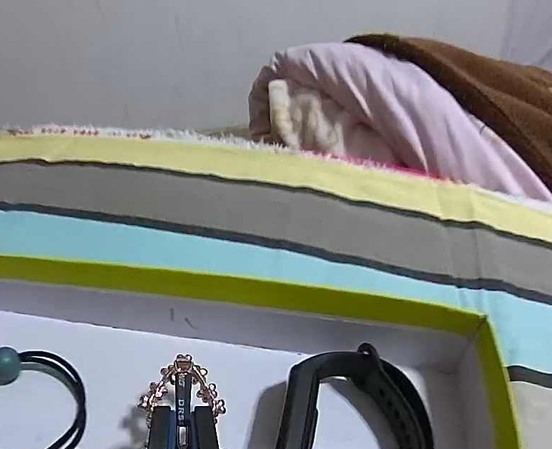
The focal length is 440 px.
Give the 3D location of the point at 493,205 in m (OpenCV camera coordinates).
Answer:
(0.145, -0.018, 0.267)

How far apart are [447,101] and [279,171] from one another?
26.5 centimetres

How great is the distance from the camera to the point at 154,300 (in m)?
0.16

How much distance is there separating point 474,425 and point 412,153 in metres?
0.33

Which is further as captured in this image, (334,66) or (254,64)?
(254,64)

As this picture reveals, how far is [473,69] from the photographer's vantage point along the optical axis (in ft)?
1.66

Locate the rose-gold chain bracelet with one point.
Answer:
(184, 362)

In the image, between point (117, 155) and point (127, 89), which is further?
point (127, 89)

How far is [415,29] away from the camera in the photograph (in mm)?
1315

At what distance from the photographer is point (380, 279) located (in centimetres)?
20.8

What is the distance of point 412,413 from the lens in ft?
0.43

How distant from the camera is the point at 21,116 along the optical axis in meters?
1.05

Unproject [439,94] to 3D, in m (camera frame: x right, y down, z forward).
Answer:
(0.181, -0.145, 0.444)

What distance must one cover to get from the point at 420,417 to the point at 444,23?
1532 millimetres

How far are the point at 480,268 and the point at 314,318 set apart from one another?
0.11m

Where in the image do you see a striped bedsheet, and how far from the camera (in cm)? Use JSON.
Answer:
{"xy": [252, 215], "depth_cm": 23.9}

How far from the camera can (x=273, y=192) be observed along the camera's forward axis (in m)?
0.26

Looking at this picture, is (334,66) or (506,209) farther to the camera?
(334,66)

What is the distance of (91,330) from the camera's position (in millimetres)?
166
